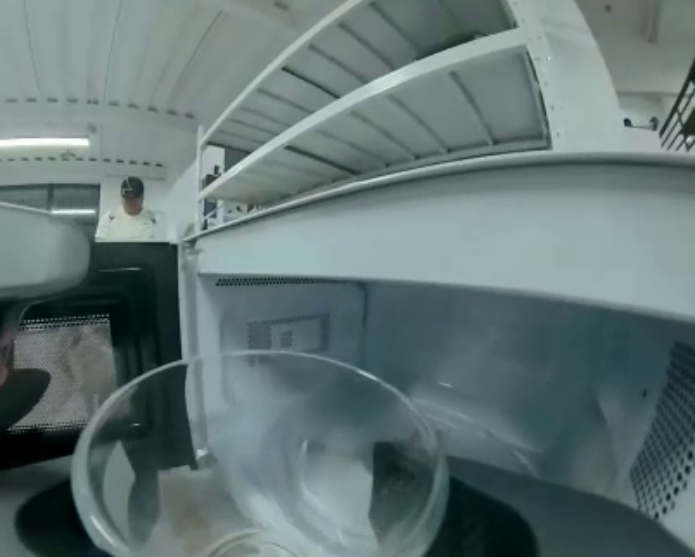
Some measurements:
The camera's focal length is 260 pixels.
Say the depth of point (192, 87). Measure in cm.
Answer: 215.2 centimetres
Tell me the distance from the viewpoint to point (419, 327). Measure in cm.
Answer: 35.0 centimetres
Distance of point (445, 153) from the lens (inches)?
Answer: 46.7 inches
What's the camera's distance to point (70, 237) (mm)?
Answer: 47 millimetres
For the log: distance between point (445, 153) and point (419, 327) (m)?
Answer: 1.106 metres
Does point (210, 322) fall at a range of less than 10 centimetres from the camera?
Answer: No
